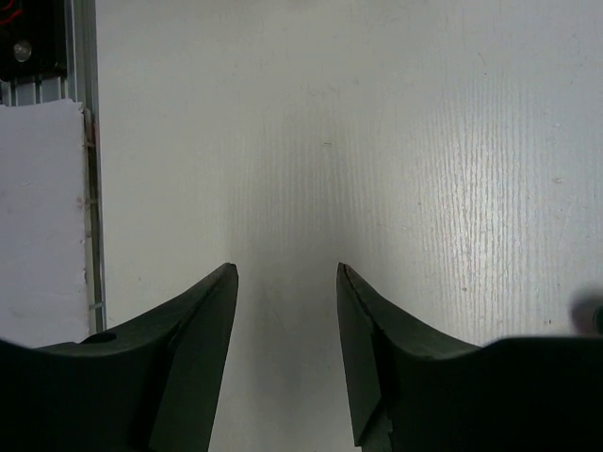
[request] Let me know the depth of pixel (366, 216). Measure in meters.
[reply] 0.262
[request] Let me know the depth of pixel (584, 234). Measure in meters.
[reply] 0.226
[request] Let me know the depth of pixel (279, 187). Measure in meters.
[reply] 0.279
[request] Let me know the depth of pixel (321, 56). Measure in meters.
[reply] 0.270
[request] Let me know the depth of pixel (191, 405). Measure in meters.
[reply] 0.091
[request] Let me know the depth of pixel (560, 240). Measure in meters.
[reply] 0.230
